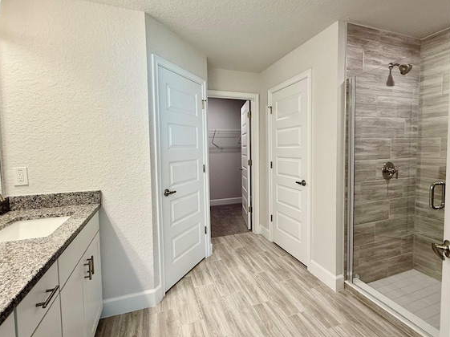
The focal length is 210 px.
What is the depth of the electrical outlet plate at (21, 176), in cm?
147.1
